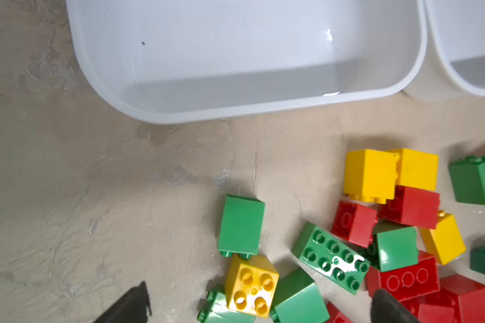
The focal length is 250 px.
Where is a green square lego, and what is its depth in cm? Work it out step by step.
Location: (299, 312)
Edges: (272, 319), (319, 291)
Span in the image = sqrt((319 - 272)^2 + (319 - 291)^2) = 55 px
True span: about 4.4 cm
Depth = focal length * true span / span in the image = 250 * 4.4 / 55 = 20.0 cm
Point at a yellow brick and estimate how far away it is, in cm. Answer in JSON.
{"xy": [252, 277], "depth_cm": 18.4}
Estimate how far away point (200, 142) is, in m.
0.219
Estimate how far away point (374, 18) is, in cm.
22.9
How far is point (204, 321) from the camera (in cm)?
20.0
